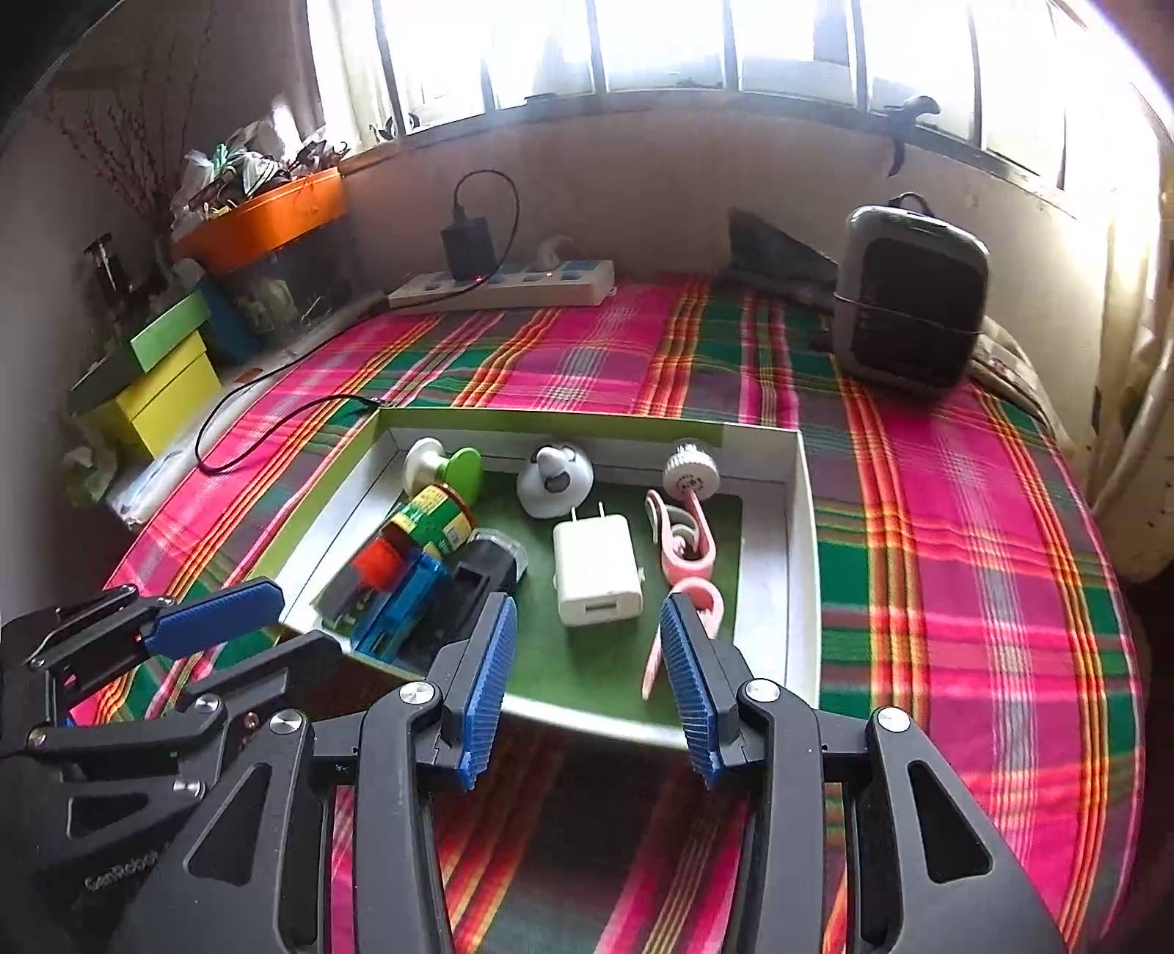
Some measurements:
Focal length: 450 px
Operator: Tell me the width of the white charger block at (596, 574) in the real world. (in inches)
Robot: 1.2
